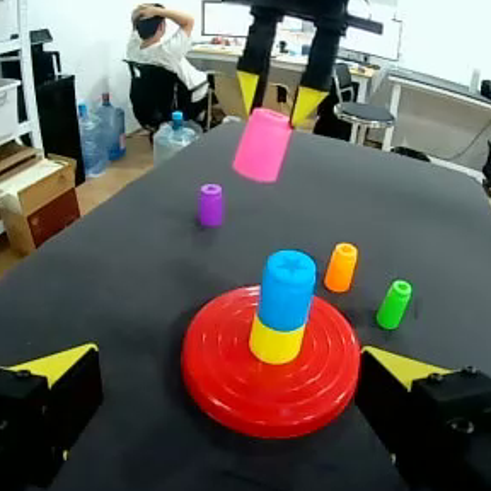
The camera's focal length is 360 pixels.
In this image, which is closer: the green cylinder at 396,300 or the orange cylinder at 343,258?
the green cylinder

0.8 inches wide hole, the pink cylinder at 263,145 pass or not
no

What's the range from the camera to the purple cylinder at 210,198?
20.1 inches

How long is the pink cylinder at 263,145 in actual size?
2.3 inches

